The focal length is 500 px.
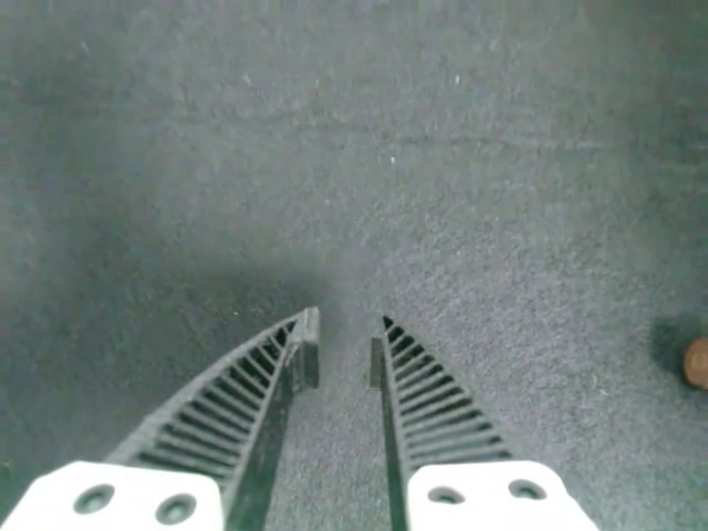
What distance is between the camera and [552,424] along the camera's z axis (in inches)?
5.70

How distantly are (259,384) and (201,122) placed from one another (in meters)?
0.10

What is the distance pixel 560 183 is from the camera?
0.517ft

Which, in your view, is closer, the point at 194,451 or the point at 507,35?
the point at 194,451

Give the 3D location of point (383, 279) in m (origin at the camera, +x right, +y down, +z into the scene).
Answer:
(0.012, 0.006, 0.153)

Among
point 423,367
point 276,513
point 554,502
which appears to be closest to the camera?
point 554,502

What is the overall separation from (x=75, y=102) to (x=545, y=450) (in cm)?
18.2

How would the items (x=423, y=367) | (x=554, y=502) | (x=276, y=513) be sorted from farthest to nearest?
(x=276, y=513), (x=423, y=367), (x=554, y=502)

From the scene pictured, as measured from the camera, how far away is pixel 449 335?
5.89 inches

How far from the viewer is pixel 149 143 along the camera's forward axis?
6.42 inches

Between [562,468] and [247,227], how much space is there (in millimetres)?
116

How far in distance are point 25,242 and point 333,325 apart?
10.0cm

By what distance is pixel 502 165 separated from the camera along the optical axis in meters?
0.16

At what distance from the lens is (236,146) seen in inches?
6.38

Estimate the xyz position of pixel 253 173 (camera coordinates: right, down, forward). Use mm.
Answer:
(-29, -27, 160)

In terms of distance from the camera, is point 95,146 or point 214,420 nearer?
point 214,420

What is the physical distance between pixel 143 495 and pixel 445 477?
0.04m

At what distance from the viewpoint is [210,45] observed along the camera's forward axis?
0.554 ft

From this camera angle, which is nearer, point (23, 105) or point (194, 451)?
point (194, 451)

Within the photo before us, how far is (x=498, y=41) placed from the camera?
6.57 inches

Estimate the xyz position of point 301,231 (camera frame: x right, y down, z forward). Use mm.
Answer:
(-13, -8, 156)

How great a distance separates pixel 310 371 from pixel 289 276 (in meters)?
0.04

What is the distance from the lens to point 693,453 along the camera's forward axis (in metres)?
0.14
